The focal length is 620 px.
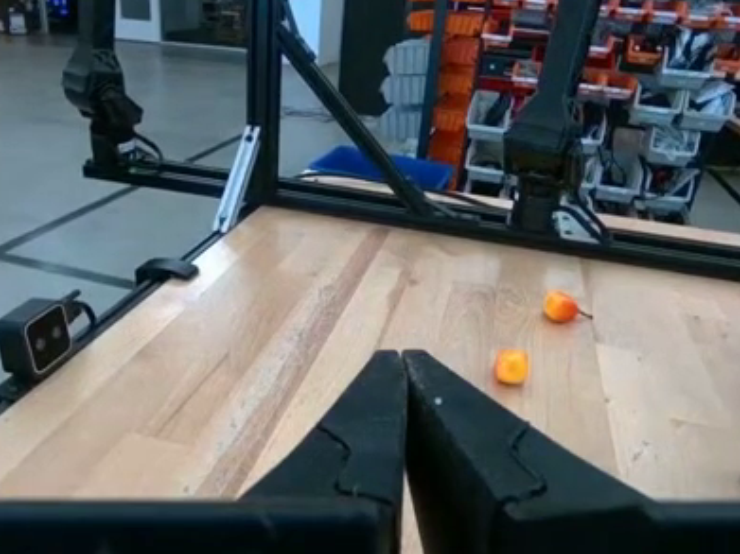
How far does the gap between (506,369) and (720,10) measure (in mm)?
2166

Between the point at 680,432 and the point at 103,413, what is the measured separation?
1.409 ft

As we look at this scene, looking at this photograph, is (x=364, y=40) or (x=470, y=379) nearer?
(x=470, y=379)

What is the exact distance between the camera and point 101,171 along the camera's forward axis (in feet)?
2.86

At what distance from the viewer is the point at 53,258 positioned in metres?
2.41

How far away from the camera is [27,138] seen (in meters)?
3.84

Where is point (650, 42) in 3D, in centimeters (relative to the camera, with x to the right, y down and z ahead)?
(99.7, -83.9, 222.7)

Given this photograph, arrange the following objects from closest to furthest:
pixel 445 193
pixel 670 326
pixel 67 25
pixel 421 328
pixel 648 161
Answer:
1. pixel 421 328
2. pixel 670 326
3. pixel 445 193
4. pixel 648 161
5. pixel 67 25

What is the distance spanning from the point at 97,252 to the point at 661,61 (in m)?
2.28

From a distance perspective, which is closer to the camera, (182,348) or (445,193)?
(182,348)

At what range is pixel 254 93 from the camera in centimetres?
78.0

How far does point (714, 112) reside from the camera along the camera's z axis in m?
2.16

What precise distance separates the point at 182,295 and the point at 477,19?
8.362 ft

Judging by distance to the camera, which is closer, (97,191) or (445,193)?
(445,193)

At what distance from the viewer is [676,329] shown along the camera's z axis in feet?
2.04

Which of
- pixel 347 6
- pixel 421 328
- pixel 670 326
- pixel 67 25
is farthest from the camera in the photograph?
pixel 67 25

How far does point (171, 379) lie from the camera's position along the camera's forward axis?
474mm

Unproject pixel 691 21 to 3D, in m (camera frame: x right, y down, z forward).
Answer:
(1.091, -0.871, 2.125)

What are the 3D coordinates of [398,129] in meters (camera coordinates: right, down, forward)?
(0.136, -0.735, 3.058)

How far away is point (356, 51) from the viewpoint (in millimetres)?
4752

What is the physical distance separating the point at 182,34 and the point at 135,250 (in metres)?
3.58

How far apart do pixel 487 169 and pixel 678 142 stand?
0.71 metres

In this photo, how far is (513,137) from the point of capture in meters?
0.74
